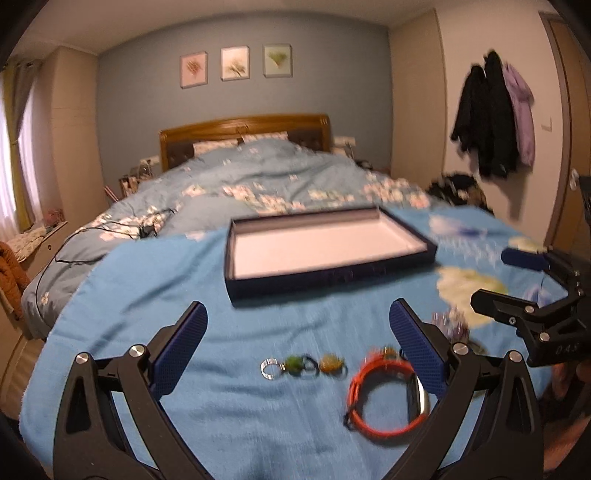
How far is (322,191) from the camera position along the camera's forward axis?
107.0 cm

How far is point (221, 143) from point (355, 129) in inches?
58.89

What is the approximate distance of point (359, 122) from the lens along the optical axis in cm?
232.1

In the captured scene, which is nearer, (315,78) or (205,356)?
(205,356)

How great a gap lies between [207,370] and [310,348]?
9.8 cm

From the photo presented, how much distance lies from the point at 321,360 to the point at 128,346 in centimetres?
20.0

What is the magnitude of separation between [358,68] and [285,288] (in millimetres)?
2748

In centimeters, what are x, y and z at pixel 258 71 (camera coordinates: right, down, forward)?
(-40.6, -173.8, 188.6)

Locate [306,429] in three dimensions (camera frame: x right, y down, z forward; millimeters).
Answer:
(6, 139, 120)

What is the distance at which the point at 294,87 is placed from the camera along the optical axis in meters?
2.035

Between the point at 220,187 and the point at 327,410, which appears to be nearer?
the point at 327,410

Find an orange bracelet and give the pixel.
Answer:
[381, 399]

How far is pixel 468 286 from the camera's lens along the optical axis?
24.7 centimetres

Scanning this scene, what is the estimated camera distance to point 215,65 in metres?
1.760

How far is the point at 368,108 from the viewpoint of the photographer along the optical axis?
7.384ft

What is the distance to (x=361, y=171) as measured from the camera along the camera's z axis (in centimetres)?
121.3

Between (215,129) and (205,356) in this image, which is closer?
(205,356)

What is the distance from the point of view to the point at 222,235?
40.1cm

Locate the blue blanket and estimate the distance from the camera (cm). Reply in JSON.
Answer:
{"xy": [155, 281], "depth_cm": 27.2}
